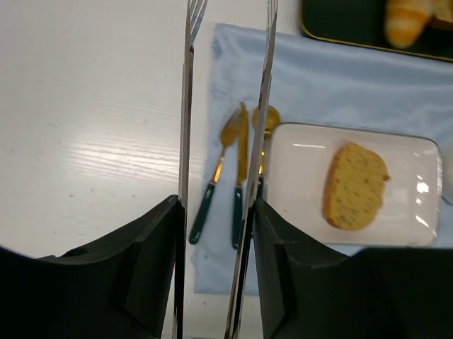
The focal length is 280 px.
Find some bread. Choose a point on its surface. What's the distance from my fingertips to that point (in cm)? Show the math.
Where the fingertips would meet: pixel (215, 203), depth ≈ 14.9 cm
Bread: pixel (357, 176), depth ≈ 36.2 cm
Ahead = object depth − fingertip depth = 36.2 − 14.9 = 21.3 cm
Right of the fingertips ≈ 17.8 cm
Down from the fingertips ≈ -1.0 cm
Total distance = √(ahead² + right² + down²) = √(21.3² + 17.8² + (-1.0)²) = 27.8 cm
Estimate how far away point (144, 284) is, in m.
0.09
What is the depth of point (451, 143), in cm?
40.1
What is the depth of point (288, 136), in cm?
35.9
